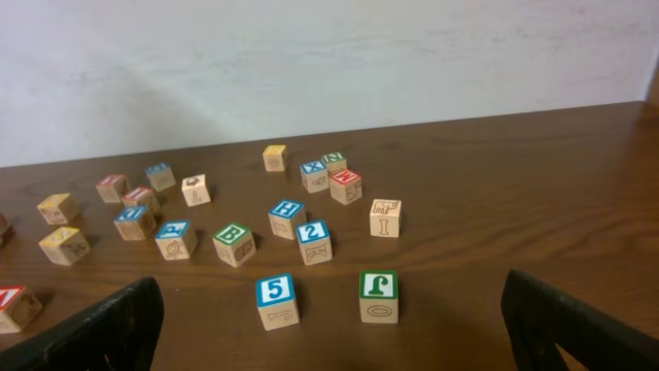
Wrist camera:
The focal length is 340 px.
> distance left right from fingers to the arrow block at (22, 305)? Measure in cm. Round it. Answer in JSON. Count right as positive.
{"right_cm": -28}
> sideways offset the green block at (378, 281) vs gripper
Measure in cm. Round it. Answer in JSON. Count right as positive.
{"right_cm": 4}
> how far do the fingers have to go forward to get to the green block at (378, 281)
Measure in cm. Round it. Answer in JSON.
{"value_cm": 14}
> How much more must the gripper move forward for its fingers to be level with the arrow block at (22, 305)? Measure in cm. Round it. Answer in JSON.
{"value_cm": 16}
